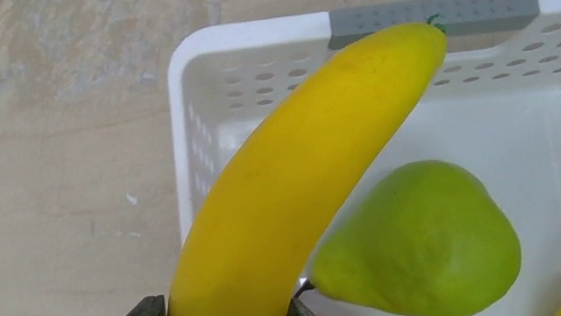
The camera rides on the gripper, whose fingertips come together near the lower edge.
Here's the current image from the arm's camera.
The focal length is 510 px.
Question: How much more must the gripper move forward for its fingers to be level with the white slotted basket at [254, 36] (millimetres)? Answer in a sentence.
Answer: Along the gripper's pointing direction, the white slotted basket at [254, 36] lies ahead of the fingertips by 105 millimetres.

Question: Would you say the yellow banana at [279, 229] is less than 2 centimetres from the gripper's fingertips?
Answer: no

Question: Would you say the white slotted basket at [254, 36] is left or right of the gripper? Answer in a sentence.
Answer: To center on the white slotted basket at [254, 36], the arm must translate right.

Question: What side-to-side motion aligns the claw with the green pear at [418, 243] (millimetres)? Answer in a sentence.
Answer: The horizontal offset in the image from the tool tip to the green pear at [418, 243] is 77 millimetres right.

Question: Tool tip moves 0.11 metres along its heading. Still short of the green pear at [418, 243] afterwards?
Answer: no

